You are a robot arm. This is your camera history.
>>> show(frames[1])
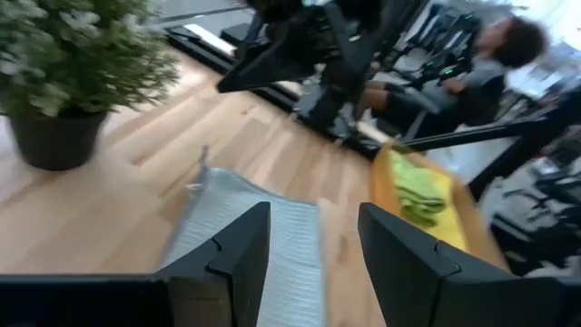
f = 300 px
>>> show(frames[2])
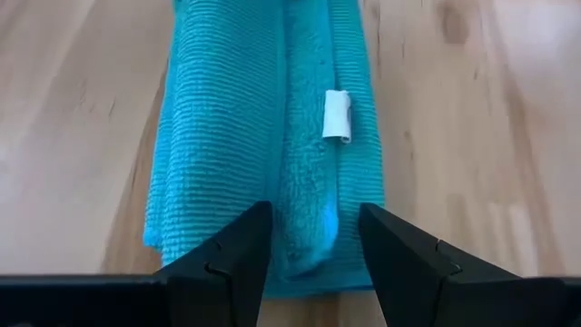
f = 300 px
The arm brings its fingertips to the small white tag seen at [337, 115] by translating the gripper 0.7 cm right, 3.5 cm up and 1.5 cm forward.
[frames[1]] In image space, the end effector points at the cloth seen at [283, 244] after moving down.
